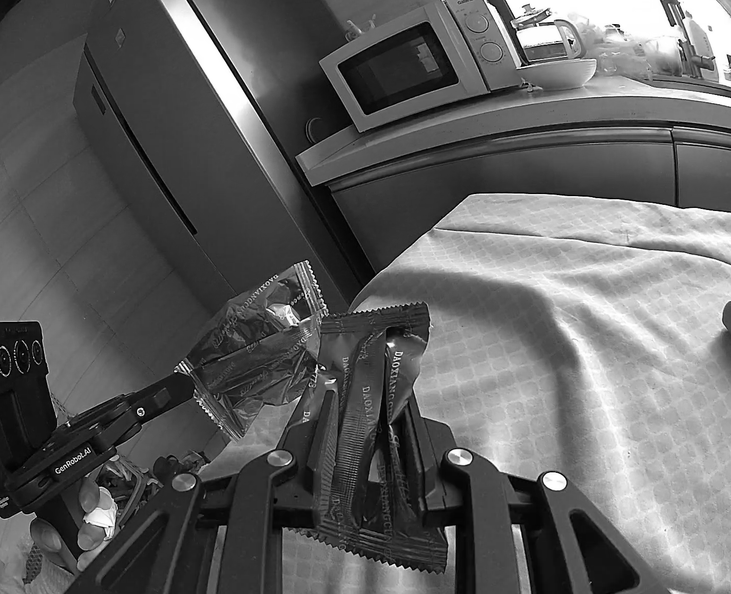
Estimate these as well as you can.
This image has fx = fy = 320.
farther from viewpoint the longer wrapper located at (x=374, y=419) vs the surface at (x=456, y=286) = the surface at (x=456, y=286)
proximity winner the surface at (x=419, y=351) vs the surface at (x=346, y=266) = the surface at (x=419, y=351)
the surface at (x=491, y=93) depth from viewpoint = 58.1 cm
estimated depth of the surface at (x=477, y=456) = 7.5 cm
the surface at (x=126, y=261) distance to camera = 109.2 cm
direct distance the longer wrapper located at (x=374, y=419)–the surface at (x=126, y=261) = 146.2 cm
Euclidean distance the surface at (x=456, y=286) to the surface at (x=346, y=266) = 59.0 cm
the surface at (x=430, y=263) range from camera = 28.2 cm
